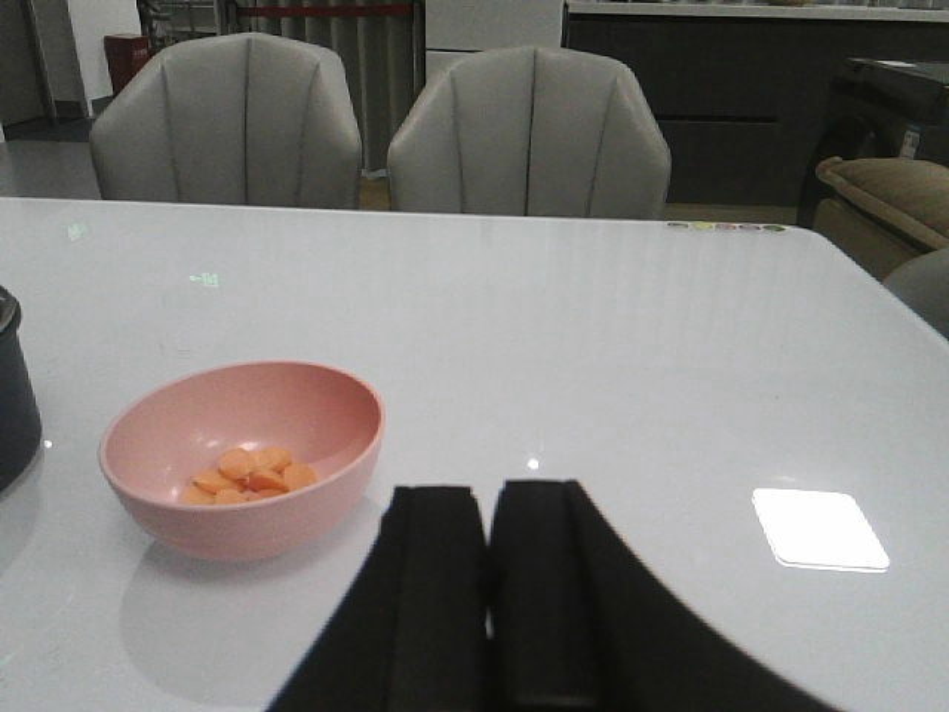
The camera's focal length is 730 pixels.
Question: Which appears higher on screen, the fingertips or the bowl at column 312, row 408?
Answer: The bowl at column 312, row 408

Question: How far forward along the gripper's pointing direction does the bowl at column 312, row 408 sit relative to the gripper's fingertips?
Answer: Around 0.28 m

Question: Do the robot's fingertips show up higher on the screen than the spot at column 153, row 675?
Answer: Yes

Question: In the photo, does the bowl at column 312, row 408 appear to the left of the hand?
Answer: Yes

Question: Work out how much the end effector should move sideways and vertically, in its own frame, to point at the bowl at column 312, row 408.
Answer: Left: 0.10 m / down: 0.11 m

